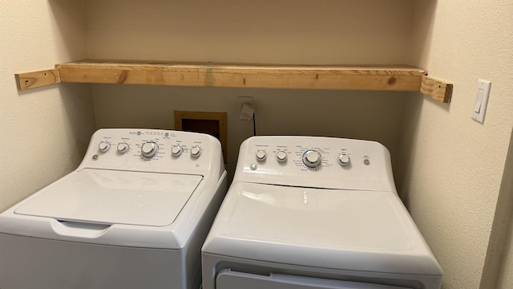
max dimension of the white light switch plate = 0.12 meters
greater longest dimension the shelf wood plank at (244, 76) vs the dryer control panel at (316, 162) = the shelf wood plank
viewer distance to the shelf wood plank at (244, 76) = 1.96 meters
